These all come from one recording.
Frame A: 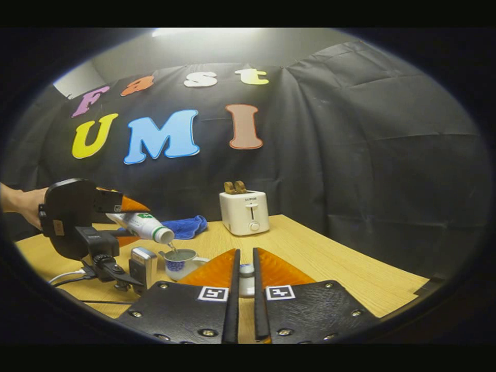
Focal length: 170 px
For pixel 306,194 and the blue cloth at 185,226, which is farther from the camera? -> Pixel 306,194
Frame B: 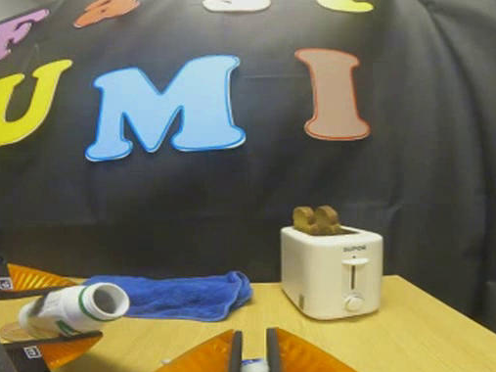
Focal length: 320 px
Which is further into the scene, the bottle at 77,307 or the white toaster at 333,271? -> The white toaster
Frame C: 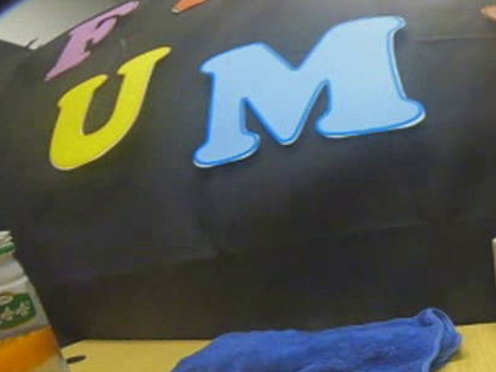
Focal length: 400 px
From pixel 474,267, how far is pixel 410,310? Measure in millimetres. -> 120 millimetres
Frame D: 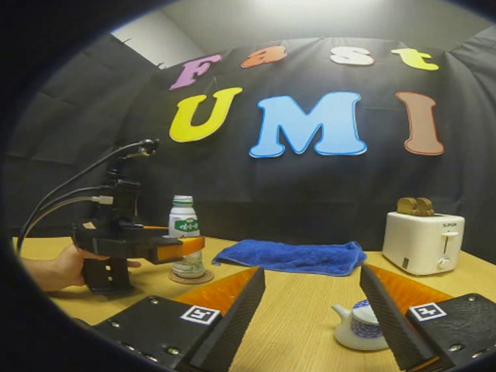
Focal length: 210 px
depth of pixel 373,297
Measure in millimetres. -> 91 millimetres
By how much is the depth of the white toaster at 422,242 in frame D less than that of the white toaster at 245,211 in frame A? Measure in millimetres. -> 200 millimetres
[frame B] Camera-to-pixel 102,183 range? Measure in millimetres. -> 652 millimetres
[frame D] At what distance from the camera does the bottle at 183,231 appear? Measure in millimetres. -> 357 millimetres
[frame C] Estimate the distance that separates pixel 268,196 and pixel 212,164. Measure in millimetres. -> 119 millimetres
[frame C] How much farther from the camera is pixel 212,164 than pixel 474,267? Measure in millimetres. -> 184 millimetres
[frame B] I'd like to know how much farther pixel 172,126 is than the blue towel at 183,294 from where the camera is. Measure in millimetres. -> 158 millimetres
